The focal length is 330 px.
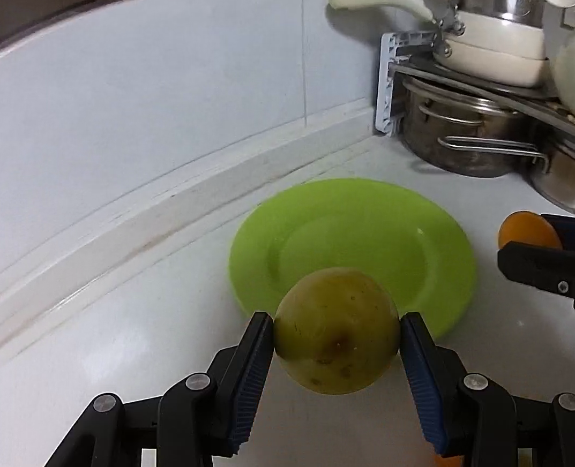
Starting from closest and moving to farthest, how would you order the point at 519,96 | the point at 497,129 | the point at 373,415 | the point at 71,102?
the point at 373,415 → the point at 71,102 → the point at 519,96 → the point at 497,129

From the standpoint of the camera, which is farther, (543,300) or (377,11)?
(377,11)

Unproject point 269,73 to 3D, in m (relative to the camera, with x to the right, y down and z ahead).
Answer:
(-0.026, -0.181, 0.343)

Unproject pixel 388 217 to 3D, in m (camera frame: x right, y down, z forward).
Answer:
(0.105, -0.017, 0.331)

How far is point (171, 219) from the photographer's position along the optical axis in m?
0.34

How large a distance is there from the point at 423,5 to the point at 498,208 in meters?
0.27

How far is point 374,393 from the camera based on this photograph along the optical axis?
20.2cm

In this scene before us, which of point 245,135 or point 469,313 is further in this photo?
point 245,135

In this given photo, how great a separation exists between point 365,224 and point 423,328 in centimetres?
24.1

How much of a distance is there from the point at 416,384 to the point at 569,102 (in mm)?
372

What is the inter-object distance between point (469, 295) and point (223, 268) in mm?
219

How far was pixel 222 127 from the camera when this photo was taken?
1.123ft

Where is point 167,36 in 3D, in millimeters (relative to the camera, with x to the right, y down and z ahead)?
(-117, -179, 249)

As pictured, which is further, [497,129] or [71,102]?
[497,129]

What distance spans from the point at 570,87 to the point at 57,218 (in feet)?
1.79

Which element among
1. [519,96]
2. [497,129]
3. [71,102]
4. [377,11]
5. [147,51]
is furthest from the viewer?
[377,11]

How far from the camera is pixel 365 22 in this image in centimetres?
38.0

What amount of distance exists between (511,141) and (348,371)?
1.253ft

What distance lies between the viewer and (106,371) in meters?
0.23

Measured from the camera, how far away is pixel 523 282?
0.380 ft

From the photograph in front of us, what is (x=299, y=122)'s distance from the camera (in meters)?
0.41

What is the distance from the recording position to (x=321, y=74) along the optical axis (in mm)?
388

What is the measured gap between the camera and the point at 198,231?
34.9cm
